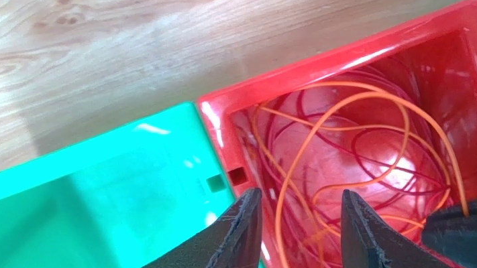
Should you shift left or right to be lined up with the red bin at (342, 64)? right
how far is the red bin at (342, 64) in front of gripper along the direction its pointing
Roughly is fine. roughly 0.05 m
